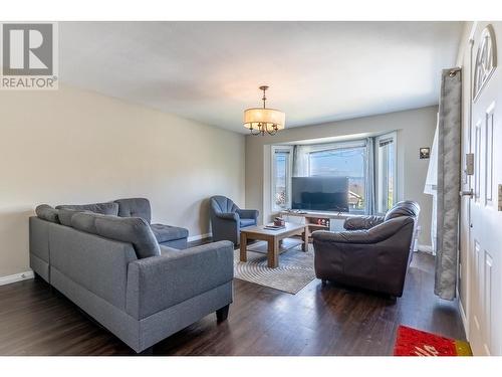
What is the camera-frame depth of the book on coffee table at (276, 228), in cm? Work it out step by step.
Edges: (263, 228), (285, 228)
Actual size across the view: about 32.8 cm
Size in the image = 285 - 263 = 22 px
Focal length: about 260 px
Distance = focal length * actual size / size in the image = 260 * 32.8 / 22 = 387.6 cm
